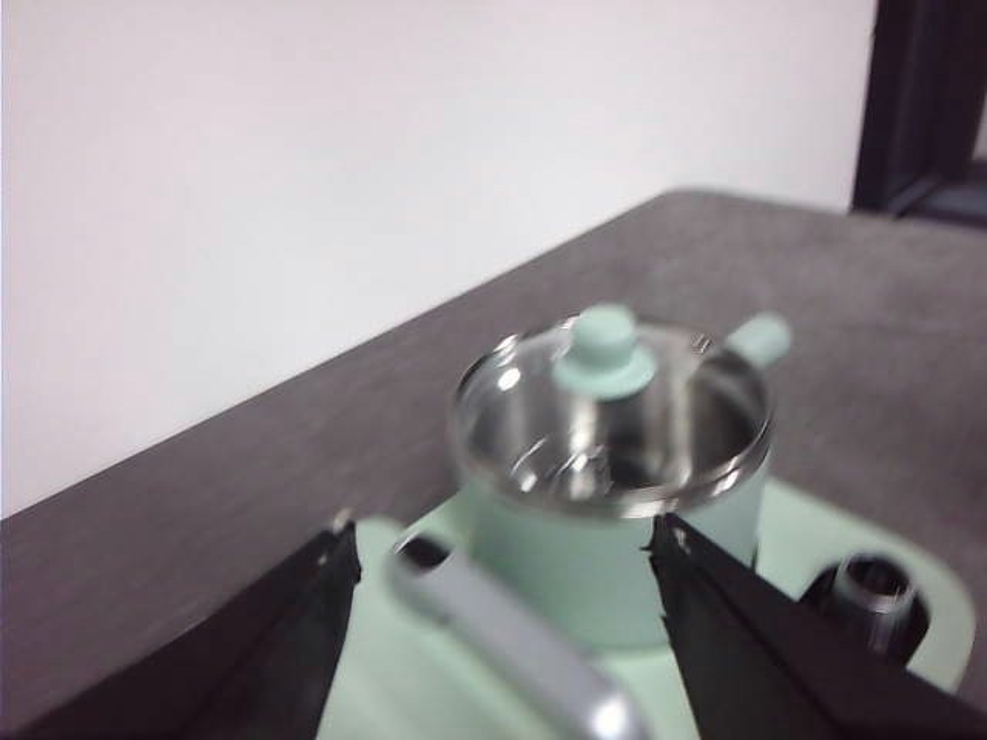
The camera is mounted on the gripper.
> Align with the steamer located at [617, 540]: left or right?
Easy: right.
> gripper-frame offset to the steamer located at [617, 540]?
Shift 46 mm right, 99 mm down and 147 mm forward.
